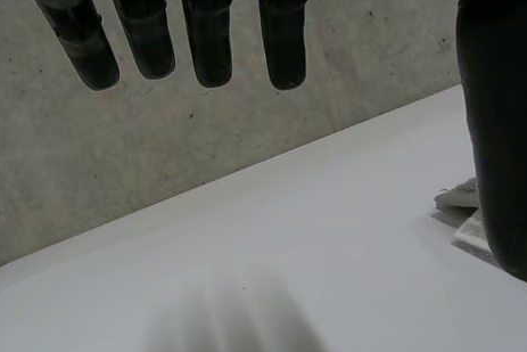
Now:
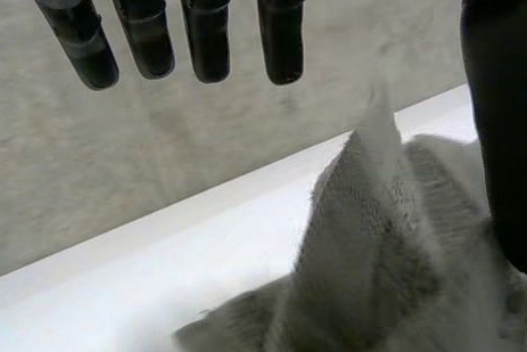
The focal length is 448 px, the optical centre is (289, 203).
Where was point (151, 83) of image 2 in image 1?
[329, 24]
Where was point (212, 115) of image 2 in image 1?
[376, 53]
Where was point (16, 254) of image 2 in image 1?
[221, 165]
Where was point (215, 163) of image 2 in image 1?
[376, 96]
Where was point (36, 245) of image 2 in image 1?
[236, 159]
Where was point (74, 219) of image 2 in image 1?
[263, 139]
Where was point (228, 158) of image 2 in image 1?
[386, 93]
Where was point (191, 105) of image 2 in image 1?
[360, 44]
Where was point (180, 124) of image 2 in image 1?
[349, 61]
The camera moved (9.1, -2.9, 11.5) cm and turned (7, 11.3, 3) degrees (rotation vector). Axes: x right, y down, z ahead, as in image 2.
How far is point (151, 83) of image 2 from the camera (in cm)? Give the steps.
In image 1: (329, 24)
Lens distortion: small
With the camera's turn undone = (329, 24) rotated by (-7, -11.3, -3) degrees = (233, 85)
Disparity in x = 233 − 151 = 82 px
Pixels from centre = 233 − 289 = -56 px
Depth = (focal length × move right − pixels from centre × move ahead) / disparity = (448 × 9.1 − (-56) × 11.5) / 82 = (4076.8 − (-644)) / 82 = 4720.8 / 82 = 57.6 cm
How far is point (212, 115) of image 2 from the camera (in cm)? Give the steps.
In image 1: (376, 53)
Lens distortion: small
With the camera's turn undone = (376, 53) rotated by (-7, -11.3, -3) degrees = (279, 112)
Disparity in x = 279 − 212 = 67 px
Pixels from centre = 279 − 289 = -10 px
Depth = (focal length × move right − pixels from centre × move ahead) / disparity = (448 × 9.1 − (-10) × 11.5) / 67 = (4076.8 − (-115)) / 67 = 4191.8 / 67 = 62.6 cm
